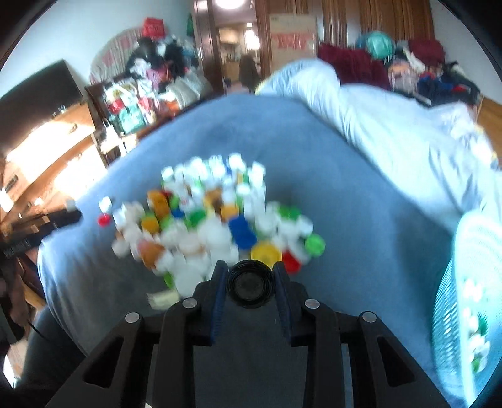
The real-world width of the green cap @ (314, 244) is close to 3 cm.
The range from the camera to the green cap @ (314, 244) is 27 cm.
